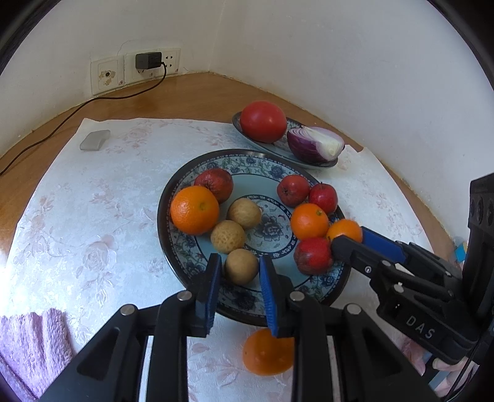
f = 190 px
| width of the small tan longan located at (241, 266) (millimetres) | 23 |
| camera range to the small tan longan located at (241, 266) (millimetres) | 113 |
